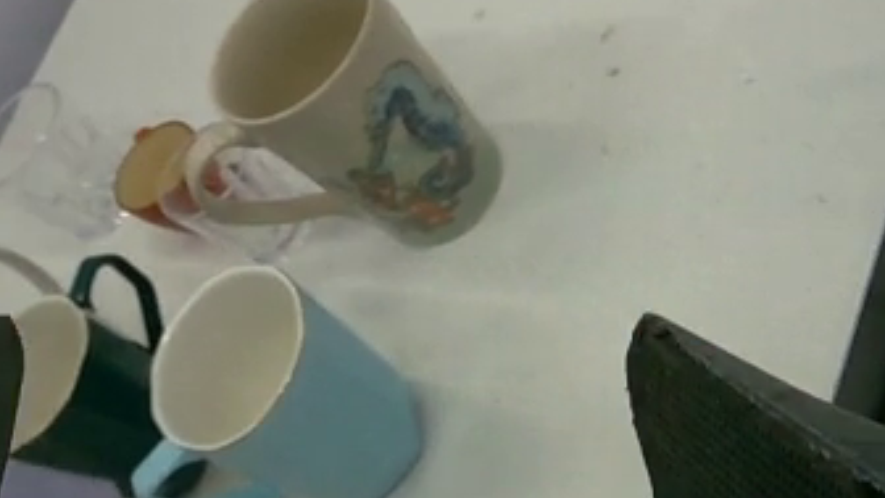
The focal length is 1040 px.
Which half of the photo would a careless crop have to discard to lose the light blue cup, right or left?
left

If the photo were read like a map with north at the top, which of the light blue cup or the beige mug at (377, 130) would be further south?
the light blue cup

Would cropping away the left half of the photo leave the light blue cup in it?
no

